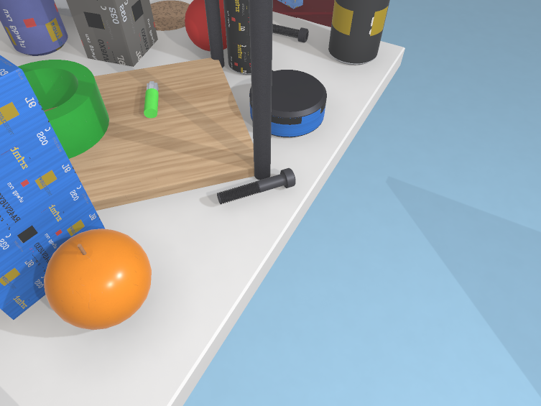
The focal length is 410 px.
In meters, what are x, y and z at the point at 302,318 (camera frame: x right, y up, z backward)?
(0.082, -0.302, -1.066)

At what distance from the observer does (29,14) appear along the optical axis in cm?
50.5

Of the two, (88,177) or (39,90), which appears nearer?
(88,177)

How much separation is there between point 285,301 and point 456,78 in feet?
4.192

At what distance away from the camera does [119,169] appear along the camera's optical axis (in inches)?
15.79

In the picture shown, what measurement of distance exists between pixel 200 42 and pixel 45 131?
32.0 cm

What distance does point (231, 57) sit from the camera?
512mm

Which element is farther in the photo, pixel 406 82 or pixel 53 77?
pixel 406 82

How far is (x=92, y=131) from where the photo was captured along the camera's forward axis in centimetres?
41.3

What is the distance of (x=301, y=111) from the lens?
42.5cm

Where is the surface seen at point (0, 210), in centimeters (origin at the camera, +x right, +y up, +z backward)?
(-17.2, -0.5, -26.0)

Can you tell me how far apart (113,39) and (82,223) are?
0.293 meters

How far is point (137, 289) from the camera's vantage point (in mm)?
286

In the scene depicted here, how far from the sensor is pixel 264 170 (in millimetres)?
400

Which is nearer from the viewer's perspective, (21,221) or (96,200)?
(21,221)

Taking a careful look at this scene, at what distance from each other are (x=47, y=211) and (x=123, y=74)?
270 mm

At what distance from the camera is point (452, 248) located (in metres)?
1.210
